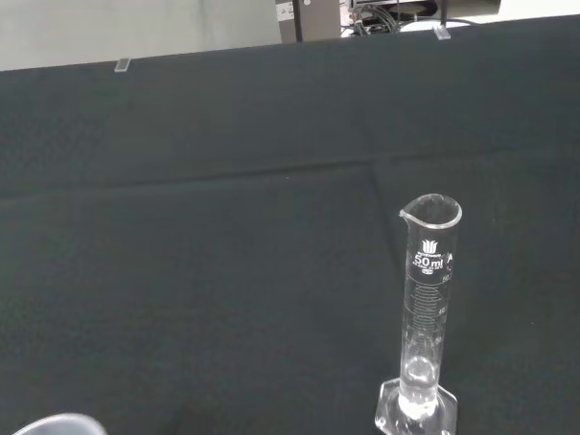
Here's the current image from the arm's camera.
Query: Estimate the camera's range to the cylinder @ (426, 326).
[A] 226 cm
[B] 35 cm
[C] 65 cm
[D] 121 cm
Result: B
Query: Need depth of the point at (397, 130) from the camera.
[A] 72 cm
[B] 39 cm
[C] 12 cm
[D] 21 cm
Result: A
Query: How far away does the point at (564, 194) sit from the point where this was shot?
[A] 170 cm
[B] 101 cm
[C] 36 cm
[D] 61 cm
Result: D
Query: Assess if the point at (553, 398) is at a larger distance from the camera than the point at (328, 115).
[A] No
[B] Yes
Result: A
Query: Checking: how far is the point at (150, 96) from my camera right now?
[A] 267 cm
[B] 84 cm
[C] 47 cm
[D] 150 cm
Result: B
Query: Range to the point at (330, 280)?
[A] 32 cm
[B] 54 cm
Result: B
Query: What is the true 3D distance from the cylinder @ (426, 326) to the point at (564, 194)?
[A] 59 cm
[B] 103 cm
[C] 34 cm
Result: C
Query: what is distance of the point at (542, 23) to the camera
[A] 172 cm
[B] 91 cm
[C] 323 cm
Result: B
